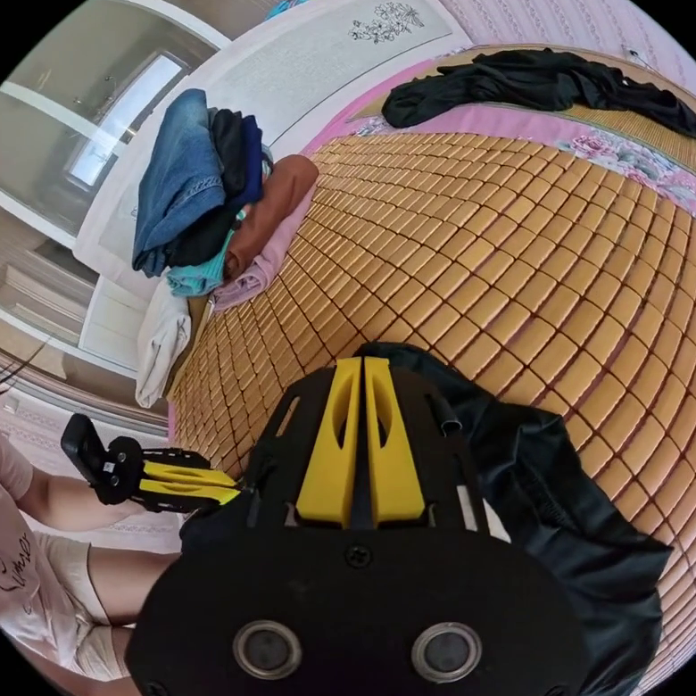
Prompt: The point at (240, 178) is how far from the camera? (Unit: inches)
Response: 12.3 in

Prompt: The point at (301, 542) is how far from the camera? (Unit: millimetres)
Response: 45 mm

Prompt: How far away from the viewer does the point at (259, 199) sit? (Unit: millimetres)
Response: 347 mm

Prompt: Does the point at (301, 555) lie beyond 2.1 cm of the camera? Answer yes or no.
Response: Yes

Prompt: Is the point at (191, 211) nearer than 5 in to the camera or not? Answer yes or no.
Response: No

